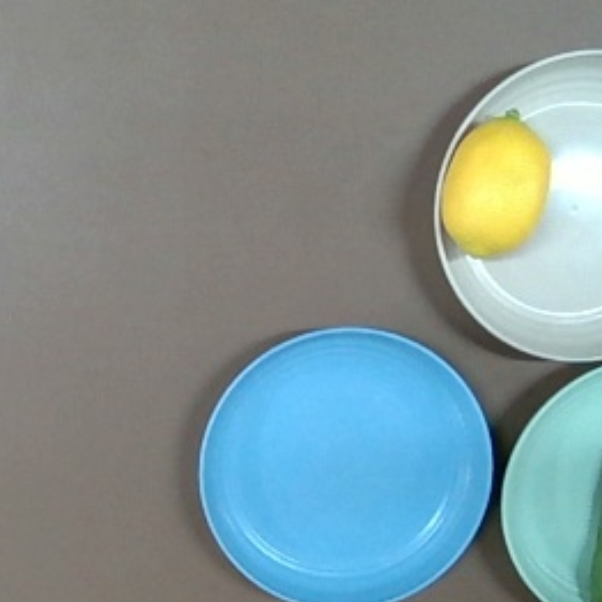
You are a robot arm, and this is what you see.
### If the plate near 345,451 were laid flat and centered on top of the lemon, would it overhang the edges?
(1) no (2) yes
2

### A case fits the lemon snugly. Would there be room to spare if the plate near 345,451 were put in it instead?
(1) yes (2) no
2

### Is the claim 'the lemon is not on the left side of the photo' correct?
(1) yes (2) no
1

